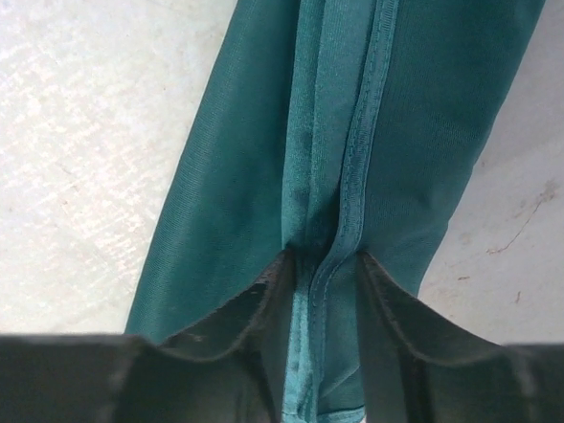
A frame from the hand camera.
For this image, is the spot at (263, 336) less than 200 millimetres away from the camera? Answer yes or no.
Yes.
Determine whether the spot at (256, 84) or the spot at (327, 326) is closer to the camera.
The spot at (256, 84) sits closer.
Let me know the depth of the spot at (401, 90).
About 131 millimetres from the camera.
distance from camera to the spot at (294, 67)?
It's roughly 126 millimetres from the lens.
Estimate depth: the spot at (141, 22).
Roughly 122 millimetres from the viewpoint.
